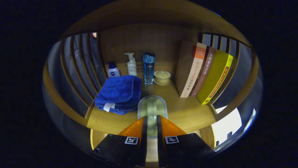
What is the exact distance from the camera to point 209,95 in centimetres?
25.7

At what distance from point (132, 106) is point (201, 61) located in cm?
31.0

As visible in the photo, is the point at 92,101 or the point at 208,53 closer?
the point at 208,53

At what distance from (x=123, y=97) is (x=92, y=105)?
18.3 cm

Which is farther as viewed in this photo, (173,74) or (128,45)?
(173,74)

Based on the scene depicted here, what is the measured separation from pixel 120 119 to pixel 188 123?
0.262 m

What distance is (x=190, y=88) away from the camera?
0.307 m

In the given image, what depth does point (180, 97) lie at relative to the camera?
1.142 ft

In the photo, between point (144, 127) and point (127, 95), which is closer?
point (144, 127)

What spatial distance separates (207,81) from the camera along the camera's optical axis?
0.864ft

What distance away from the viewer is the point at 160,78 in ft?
1.211

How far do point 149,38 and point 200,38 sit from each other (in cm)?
30.0

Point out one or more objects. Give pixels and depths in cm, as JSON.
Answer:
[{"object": "small blue-capped lotion bottle", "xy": [113, 70], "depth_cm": 36.4}, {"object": "wooden countertop", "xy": [186, 111], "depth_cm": 28.0}, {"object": "white pump bottle", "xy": [131, 65], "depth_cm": 35.5}, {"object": "saucer", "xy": [162, 84], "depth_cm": 40.4}, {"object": "tall blue bottle", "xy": [149, 68], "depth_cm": 35.4}, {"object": "folded blue towel", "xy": [120, 93], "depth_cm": 26.7}]

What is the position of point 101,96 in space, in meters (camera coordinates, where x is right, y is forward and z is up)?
(-0.197, 0.256, -0.045)

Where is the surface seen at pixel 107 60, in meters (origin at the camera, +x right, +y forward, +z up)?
(-0.250, 0.357, 0.176)

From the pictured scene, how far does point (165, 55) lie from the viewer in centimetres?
37.1

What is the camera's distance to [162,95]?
36.0cm

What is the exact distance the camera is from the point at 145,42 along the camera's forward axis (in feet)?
1.040
